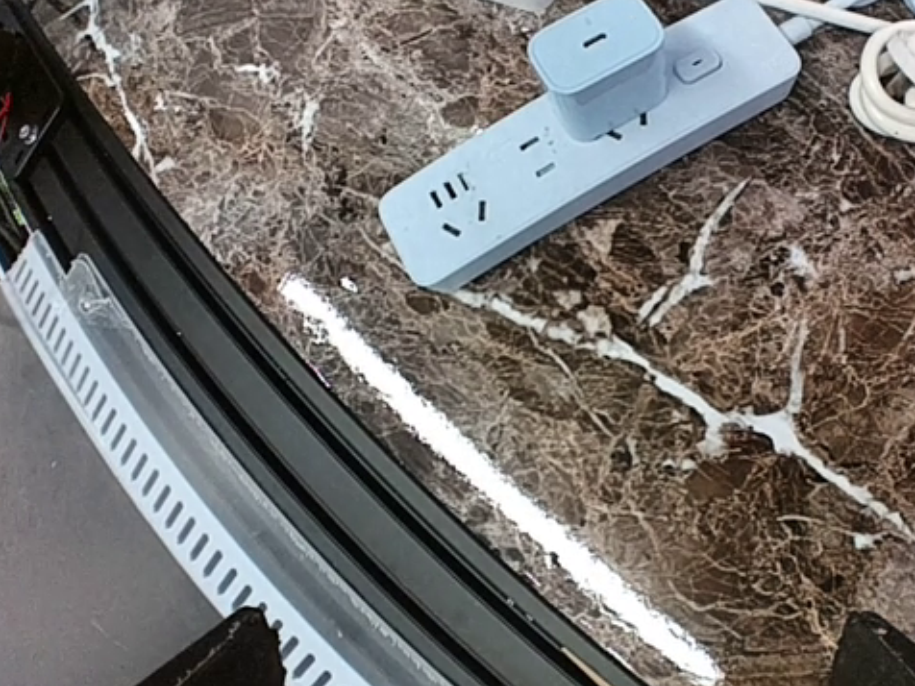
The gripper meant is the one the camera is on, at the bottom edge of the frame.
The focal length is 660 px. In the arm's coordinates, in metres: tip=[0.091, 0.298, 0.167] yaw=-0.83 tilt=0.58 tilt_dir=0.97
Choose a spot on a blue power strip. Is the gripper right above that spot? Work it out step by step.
Blue power strip: at (521, 179)
Going straight down, the gripper lands at: (620, 505)
Error right in the image: about -0.033 m
Error up in the image: about 0.122 m
Image right, in the arm's axes = (cos(yaw), sin(yaw)) = (cos(-0.83), sin(-0.83)) = (0.675, -0.738)
Image up, in the arm's axes = (-sin(yaw), cos(yaw)) = (0.738, 0.675)
Move = error right * image right + error up * image up = -0.033 * (0.675, -0.738) + 0.122 * (0.738, 0.675) = (0.068, 0.107) m
Target = tip + move = (0.091, 0.298) + (0.068, 0.107) = (0.159, 0.405) m
Length of the move = sqrt(0.068^2 + 0.107^2) = 0.127 m
Lined up (within 0.02 m)? 0.127 >= 0.02, so no
